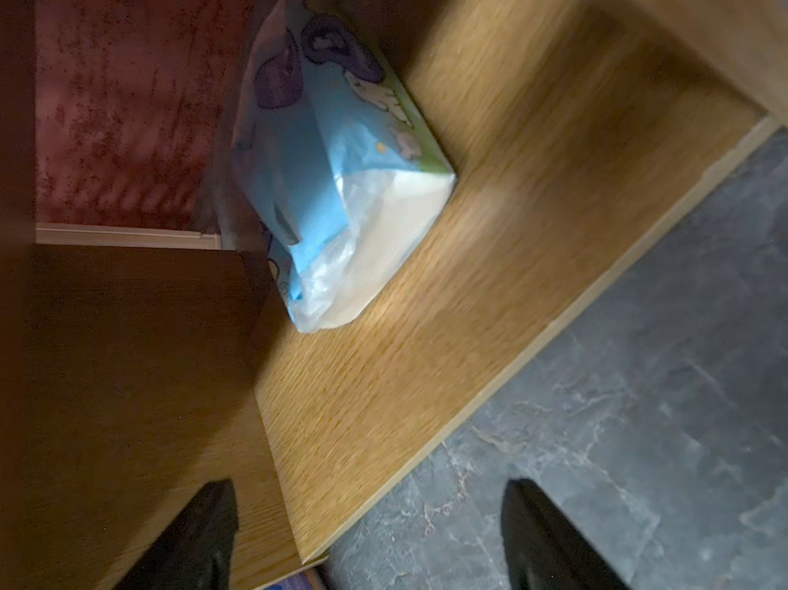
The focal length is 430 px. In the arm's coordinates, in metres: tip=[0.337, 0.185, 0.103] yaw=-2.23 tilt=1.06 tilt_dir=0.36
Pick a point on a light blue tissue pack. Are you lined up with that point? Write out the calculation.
Light blue tissue pack: pixel (341, 169)
Where the gripper would land if it went straight down: (590, 427)
Offset right in the picture ≈ -0.050 m
Offset up in the picture ≈ 0.081 m
Picture right, in the arm's axes = (cos(yaw), sin(yaw)) = (cos(-2.23), sin(-2.23)) = (-0.612, -0.790)
Picture up, in the arm's axes = (-sin(yaw), cos(yaw)) = (0.790, -0.612)
Move = offset right × picture right + offset up × picture up = -0.050 × (-0.612, -0.790) + 0.081 × (0.790, -0.612) = (0.095, -0.010) m
New position = tip + move = (0.337, 0.185) + (0.095, -0.010) = (0.432, 0.175) m
Length of the move = √(0.095² + (-0.010)²) = 0.096 m
Lined up (within 0.02 m)? 0.096 ≥ 0.02, so no
